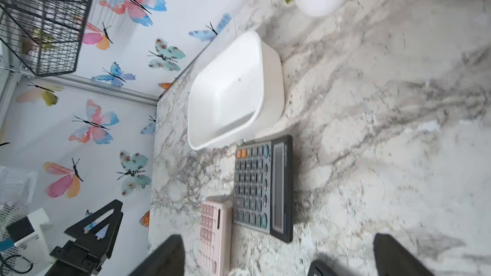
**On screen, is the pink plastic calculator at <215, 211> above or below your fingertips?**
above

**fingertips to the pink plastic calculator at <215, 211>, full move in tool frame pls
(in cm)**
left 11.1; down 24.2; forward 24.5

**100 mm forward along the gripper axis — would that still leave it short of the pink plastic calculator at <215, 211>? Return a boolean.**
true

